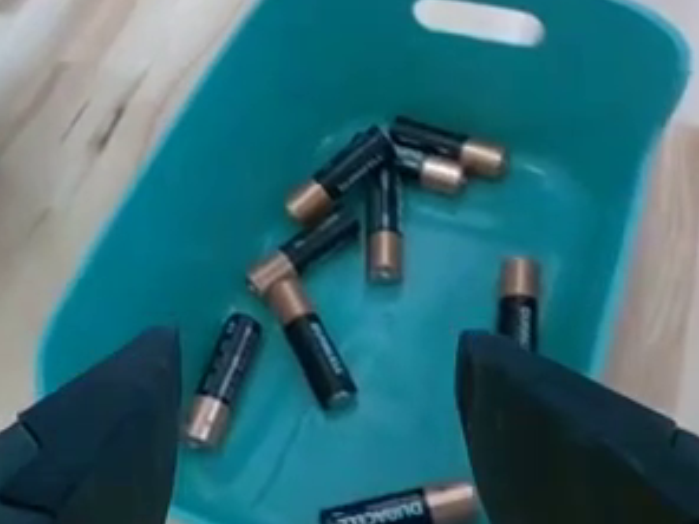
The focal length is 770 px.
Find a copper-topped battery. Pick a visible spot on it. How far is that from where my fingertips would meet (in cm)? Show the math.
Where the fingertips would meet: pixel (324, 372), depth: about 11.0 cm
Copper-topped battery: pixel (317, 241), depth: about 29.6 cm
Forward = object depth - fingertip depth = 29.6 - 11.0 = 18.6 cm
Right of the fingertips: about 1.5 cm
Down from the fingertips: about -1.8 cm
Straight-line distance = sqrt(forward^2 + right^2 + down^2) = sqrt(18.6^2 + 1.5^2 + (-1.8)^2) = 18.7 cm
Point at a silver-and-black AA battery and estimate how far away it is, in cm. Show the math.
Position in the image: (478, 156)
Opposite edges: (390, 128), (507, 167)
Size in the image = sqrt((507 - 390)^2 + (167 - 128)^2) = 123 px
True size: about 4.9 cm
Depth = focal length * true size / size in the image = 770 * 4.9 / 123 = 30.7 cm
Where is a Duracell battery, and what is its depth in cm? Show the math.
Position in the image: (237, 345)
Opposite edges: (196, 448), (248, 316)
Size in the image = sqrt((248 - 196)^2 + (448 - 316)^2) = 142 px
True size: about 5.0 cm
Depth = focal length * true size / size in the image = 770 * 5.0 / 142 = 27.1 cm
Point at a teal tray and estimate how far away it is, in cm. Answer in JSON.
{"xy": [331, 64], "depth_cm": 30.8}
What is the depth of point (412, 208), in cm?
30.8
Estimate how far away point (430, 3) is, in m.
0.294
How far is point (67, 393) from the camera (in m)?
0.082
